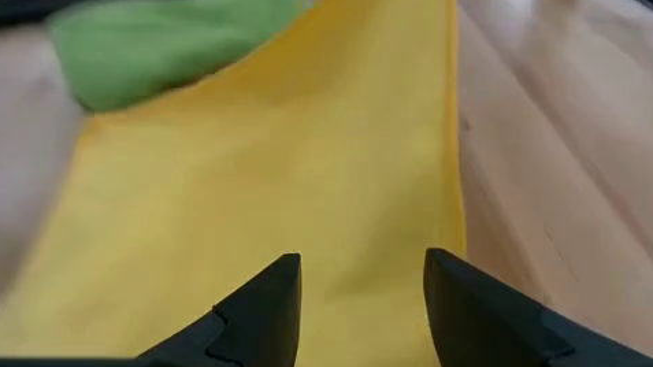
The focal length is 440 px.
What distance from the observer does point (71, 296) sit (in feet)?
0.65

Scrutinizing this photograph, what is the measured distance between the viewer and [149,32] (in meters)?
0.34

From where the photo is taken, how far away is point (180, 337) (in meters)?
0.06

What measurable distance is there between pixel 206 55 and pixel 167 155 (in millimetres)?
94

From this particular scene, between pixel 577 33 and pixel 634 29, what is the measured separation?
1.60 inches

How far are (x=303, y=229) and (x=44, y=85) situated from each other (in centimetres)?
30.2

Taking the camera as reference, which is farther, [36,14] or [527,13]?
[36,14]

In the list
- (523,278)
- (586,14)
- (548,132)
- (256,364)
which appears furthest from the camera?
(586,14)

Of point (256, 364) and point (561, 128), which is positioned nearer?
point (256, 364)

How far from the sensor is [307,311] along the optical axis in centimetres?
17.9

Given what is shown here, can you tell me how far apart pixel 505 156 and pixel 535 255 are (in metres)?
0.07

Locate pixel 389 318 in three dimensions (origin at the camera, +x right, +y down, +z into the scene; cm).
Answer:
(2.4, 5.2, 17.0)

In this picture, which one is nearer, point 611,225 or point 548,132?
point 611,225

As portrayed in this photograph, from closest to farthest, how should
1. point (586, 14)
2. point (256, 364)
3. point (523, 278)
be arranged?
point (256, 364) → point (523, 278) → point (586, 14)

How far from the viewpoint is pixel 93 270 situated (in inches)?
8.19

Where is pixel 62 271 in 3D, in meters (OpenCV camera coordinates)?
(-0.127, 0.042, 0.210)

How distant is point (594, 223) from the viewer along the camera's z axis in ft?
0.65

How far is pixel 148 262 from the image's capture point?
20.9 cm

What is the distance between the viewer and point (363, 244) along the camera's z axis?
196 millimetres

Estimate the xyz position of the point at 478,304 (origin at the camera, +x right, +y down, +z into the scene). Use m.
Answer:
(0.027, 0.021, 0.077)

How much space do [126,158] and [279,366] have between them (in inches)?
9.08

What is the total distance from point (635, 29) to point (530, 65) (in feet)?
0.32

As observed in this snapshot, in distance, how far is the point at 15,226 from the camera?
244 mm
